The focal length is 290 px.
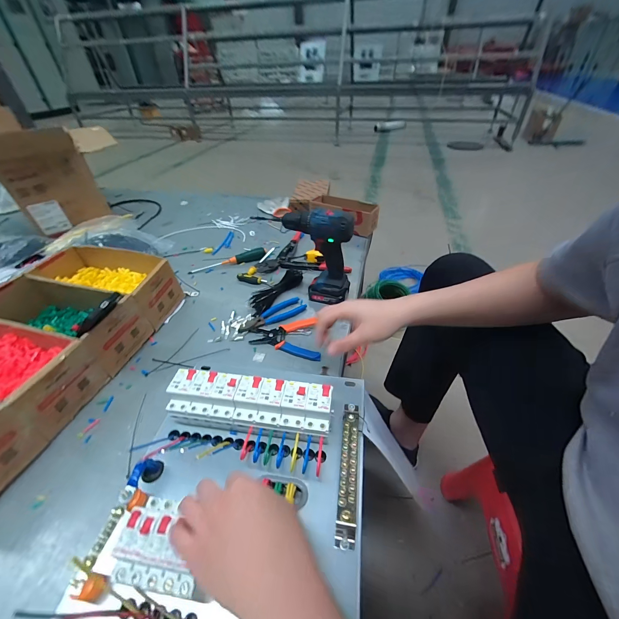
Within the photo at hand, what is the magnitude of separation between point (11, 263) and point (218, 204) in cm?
68.5

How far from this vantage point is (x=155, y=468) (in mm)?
418

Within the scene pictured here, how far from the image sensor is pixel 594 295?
0.360m

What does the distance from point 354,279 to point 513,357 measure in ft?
1.267

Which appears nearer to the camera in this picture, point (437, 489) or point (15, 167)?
point (437, 489)

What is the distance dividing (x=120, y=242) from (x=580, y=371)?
3.769 ft

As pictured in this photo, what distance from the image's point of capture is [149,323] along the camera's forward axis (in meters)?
0.630

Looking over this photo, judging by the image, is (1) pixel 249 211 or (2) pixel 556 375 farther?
(1) pixel 249 211

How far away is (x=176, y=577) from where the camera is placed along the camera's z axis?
0.961 feet

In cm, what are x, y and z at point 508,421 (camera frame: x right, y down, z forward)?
(38.9, 21.8, 56.5)

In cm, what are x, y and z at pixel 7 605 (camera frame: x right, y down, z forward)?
(-34.8, 34.0, 33.4)

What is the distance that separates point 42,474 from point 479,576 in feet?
2.864

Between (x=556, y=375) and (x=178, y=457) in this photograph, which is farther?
(x=556, y=375)

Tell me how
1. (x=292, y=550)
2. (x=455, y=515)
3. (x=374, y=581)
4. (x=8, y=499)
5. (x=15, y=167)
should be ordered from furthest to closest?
(x=15, y=167) > (x=455, y=515) > (x=374, y=581) > (x=8, y=499) > (x=292, y=550)

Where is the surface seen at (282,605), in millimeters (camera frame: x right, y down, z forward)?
(-20, 223, 218)

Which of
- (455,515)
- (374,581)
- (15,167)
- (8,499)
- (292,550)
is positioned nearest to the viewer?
(292,550)

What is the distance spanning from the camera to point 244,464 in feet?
1.357

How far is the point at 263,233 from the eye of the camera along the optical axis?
1007 millimetres

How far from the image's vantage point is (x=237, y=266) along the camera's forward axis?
0.847 meters

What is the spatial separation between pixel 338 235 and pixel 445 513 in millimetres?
733

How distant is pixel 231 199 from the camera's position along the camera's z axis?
1218 millimetres

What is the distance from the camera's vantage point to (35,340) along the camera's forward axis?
54.1cm

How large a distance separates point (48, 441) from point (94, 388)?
0.097 meters
